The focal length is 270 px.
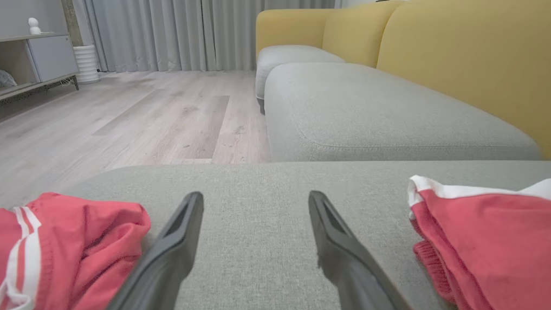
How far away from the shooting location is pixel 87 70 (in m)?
2.654

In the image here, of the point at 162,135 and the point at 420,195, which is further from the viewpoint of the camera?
the point at 162,135

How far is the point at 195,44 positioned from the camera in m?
3.392

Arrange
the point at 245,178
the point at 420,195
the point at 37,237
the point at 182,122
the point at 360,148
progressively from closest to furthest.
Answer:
the point at 37,237
the point at 420,195
the point at 245,178
the point at 360,148
the point at 182,122

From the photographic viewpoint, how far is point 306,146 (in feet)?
1.905

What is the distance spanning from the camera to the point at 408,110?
0.670 meters

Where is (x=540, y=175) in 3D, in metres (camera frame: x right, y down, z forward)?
(0.352, 0.028, 0.359)

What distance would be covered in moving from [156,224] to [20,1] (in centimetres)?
314.0

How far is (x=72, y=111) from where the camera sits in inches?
71.47

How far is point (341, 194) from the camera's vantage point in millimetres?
301

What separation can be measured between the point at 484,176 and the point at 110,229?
0.426m

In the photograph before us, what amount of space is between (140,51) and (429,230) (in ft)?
12.801

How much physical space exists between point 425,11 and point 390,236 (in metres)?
1.246

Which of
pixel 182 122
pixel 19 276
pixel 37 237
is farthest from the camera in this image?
pixel 182 122

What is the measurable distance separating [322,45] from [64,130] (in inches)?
88.68

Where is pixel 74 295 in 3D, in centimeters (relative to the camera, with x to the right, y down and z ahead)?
(-11.3, 7.8, 13.1)

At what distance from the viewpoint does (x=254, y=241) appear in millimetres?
227

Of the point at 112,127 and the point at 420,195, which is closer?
the point at 420,195

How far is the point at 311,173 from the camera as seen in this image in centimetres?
35.7

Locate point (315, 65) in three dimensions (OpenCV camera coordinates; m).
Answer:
(0.189, -0.428, 1.330)

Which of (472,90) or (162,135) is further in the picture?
(162,135)

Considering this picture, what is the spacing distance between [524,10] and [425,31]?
43.9cm

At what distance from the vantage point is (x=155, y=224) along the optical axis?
9.79 inches
